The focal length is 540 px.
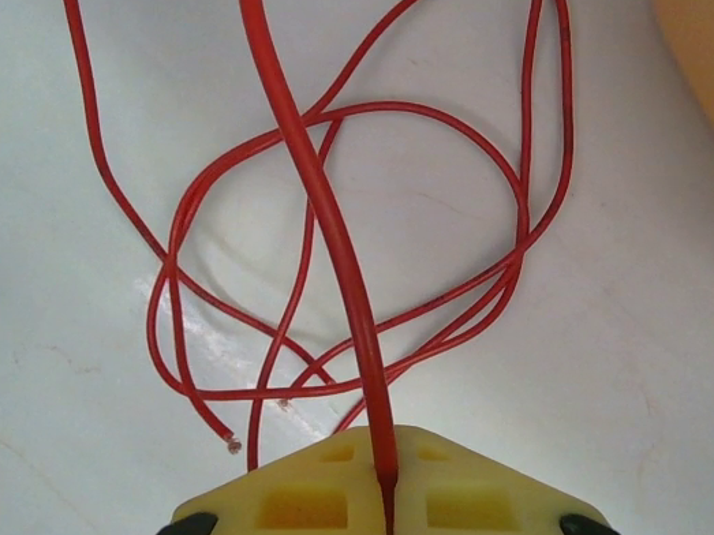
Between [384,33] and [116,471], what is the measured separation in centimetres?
20.1

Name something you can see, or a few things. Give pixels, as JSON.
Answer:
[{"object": "red cable", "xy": [305, 154]}]

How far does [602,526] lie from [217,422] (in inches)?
7.01

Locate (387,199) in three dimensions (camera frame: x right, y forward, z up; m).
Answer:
(0.011, 0.192, 0.024)

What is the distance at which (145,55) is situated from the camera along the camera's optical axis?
0.637 ft

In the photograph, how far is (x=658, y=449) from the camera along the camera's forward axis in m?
0.194

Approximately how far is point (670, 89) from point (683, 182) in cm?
3.1

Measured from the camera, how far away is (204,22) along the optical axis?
7.46 inches

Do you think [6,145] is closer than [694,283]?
No

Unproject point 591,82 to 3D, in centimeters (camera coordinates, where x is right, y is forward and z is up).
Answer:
(7.9, 17.6, 6.2)

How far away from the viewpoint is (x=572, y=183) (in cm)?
18.2

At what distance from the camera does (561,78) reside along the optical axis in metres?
0.177

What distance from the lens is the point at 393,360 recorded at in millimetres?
201

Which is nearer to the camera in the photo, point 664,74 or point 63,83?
point 664,74

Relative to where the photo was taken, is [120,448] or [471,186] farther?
[120,448]

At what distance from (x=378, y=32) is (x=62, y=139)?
124 mm

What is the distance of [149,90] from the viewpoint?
19.6 centimetres

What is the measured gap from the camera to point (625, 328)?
0.188 m
